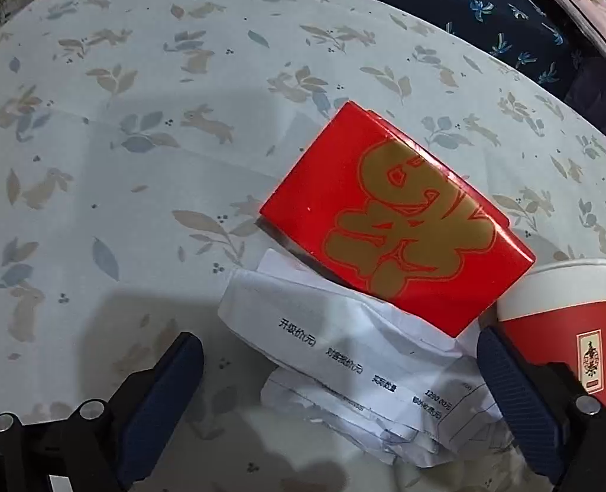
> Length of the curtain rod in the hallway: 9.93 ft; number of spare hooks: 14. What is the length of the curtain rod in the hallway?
The curtain rod in the hallway is 9.93 ft long.
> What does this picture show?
A gripper's two dark fingers reach toward a crumpled printed paper, with a red box bearing a gold design and a red and white cup nearby, all on a pale cloth patterned with leaves and rabbits.
> What distance is the red box @ (395, 217) from the camera at?
Looks like 122 mm.
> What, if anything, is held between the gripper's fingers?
Nothing; the fingers are open around crumpled paper
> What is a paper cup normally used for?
It is used for holding drinks.
